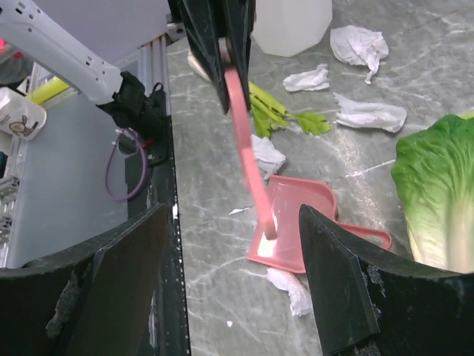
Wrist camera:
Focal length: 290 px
### Listing the dustpan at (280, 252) and the cabbage by position from left to right, someone accidentally reversed the order. Which ended up first, the cabbage or the dustpan?
the cabbage

### Rebuilding this photo as paper cutout layers, should the dustpan be placed behind the cabbage?
yes

### If the cabbage had to be moved to sit on the centre marker, should it go left or right?
left

